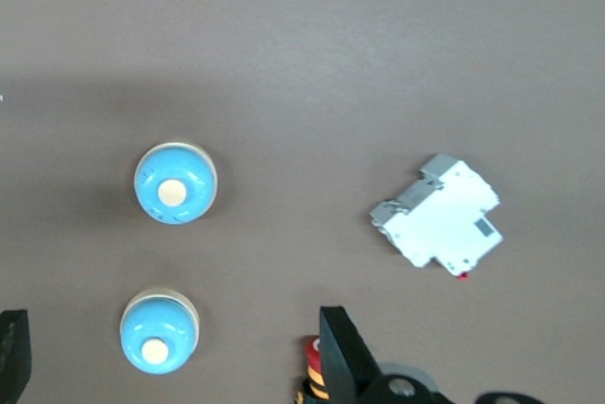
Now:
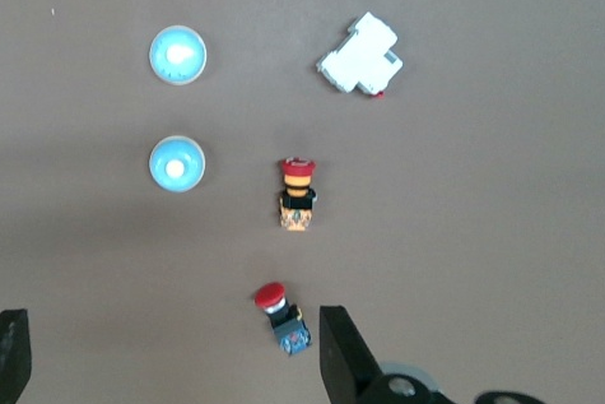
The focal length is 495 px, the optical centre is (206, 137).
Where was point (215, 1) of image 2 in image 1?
[236, 110]
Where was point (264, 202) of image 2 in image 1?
[275, 389]
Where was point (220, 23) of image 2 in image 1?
[240, 141]
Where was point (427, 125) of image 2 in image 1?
[514, 309]
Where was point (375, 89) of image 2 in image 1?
[456, 270]
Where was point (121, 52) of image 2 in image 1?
[93, 167]
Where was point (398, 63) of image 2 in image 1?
[494, 236]
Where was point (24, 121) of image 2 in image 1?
out of view
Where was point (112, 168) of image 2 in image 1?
[68, 324]
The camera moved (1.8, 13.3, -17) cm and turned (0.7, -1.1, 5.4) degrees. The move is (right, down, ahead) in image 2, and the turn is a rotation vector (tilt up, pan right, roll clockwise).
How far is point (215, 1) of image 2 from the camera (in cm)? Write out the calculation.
Same point in image 1: (236, 110)
Lens distortion: small
With the camera's turn undone = (236, 110) rotated by (-0.7, 1.1, -5.4) degrees = (243, 113)
Shift in y = 113 − 1 = 112 px
Pixels from centre = 113 − 137 = -24 px
Depth = (focal length × move down − pixels from centre × move ahead) / shift = (495 × 13.3 − (-24) × (-17)) / 112 = (6583.5 − 408) / 112 = 6175.5 / 112 = 55.1 cm
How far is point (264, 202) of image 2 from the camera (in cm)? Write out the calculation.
Same point in image 1: (275, 389)
Lens distortion: small
With the camera's turn undone = (275, 389) rotated by (-0.7, 1.1, -5.4) degrees = (309, 389)
Shift in y = 389 − 202 = 187 px
Pixels from centre = 389 − 137 = 252 px
Depth = (focal length × move down − pixels from centre × move ahead) / shift = (495 × 13.3 − 252 × (-17)) / 187 = (6583.5 − (-4284)) / 187 = 10867.5 / 187 = 58.1 cm
